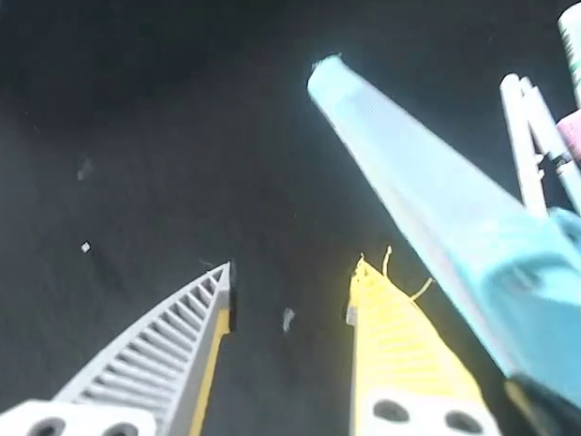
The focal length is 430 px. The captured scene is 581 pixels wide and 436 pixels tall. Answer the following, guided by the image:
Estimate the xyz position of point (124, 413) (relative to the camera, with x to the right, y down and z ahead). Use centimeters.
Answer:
(-2.8, 3.3, 7.3)

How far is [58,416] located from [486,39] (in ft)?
1.290

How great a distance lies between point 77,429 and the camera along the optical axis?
0.069 m

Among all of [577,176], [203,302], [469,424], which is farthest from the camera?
[577,176]

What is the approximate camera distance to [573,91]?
336 mm

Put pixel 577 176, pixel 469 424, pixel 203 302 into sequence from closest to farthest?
pixel 469 424
pixel 203 302
pixel 577 176

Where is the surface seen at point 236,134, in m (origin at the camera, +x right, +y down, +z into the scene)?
(-0.048, -0.075, 0.379)

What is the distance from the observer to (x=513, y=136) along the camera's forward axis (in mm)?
334

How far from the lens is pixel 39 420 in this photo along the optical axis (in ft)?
0.229

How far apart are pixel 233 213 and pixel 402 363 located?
0.282 m

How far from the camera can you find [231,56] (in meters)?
0.398

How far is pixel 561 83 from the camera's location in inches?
13.31

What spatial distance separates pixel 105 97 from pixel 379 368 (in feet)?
1.339

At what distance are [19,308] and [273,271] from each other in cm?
23.4

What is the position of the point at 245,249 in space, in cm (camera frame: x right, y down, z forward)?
(-3.7, 2.6, 35.2)

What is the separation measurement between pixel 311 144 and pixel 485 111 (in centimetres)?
14.0

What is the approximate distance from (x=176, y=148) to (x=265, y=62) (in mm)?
114

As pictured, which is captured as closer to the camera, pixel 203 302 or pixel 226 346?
pixel 203 302

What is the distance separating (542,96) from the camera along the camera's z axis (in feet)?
1.110

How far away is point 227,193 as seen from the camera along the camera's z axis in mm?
367

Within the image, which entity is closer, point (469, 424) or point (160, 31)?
point (469, 424)

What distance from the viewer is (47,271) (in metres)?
0.381
